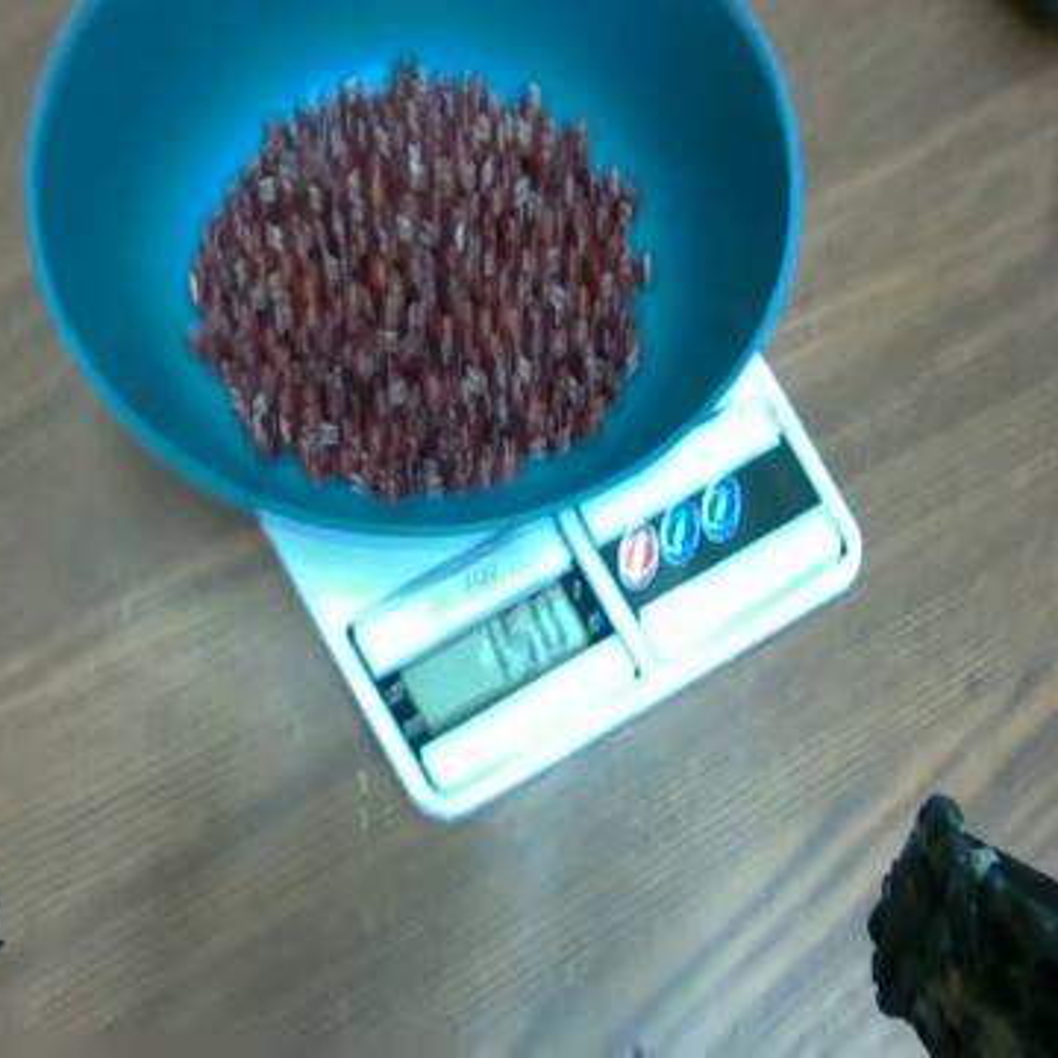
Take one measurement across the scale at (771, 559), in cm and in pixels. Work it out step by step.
Real size ≈ 15.3 cm
Opposite edges: (344, 676), (804, 432)
Apparent size = √((804 - 344)² + (676 - 432)²) = 521 px
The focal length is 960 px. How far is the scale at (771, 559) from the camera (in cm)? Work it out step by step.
Depth = focal length · real size / apparent size = 960 · 15.3 / 521 = 28.2 cm
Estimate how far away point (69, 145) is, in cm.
21.3
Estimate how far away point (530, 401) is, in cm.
25.3
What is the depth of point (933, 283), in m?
0.316
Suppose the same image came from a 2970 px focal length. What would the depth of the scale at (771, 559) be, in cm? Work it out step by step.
Depth = focal length · real size / apparent size = 2970 · 15.3 / 521 = 87.2 cm
